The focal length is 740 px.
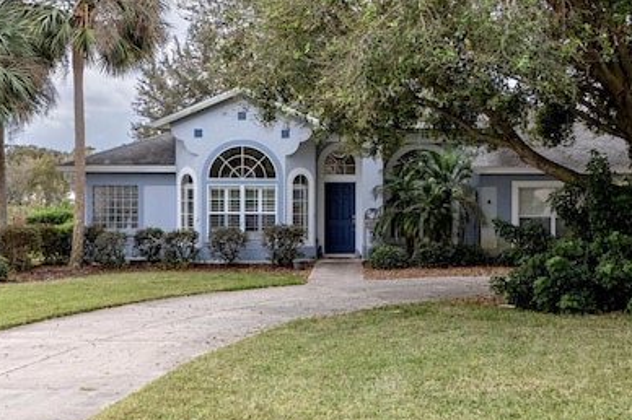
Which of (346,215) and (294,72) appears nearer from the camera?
(294,72)

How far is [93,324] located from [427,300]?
5.39 meters

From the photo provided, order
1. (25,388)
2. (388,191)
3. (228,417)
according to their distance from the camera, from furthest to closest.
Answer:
(388,191)
(25,388)
(228,417)

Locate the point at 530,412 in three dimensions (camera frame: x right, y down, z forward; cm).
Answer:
(161, 153, 552)

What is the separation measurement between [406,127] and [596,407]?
295 inches

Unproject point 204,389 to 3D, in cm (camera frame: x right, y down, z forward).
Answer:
(-97, 157, 663)

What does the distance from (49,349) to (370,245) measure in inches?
458

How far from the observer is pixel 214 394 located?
21.1 ft

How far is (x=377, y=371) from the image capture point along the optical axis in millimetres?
7082

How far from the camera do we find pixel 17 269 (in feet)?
62.6

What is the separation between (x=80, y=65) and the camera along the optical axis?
1879 cm

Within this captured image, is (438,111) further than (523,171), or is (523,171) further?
(523,171)

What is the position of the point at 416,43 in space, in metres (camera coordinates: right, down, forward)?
(1.10, -1.83, 8.02)

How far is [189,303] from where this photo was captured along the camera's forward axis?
1285cm

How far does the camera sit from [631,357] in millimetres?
7363

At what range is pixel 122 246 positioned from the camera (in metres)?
19.7

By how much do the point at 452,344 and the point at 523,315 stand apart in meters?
2.63

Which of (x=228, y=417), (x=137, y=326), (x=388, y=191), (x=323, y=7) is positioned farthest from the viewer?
(x=388, y=191)

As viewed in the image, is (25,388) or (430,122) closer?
(25,388)

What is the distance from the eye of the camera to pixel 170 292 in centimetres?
1401

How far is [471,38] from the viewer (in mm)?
8196

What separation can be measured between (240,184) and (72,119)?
487 cm

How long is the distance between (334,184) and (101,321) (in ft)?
34.7
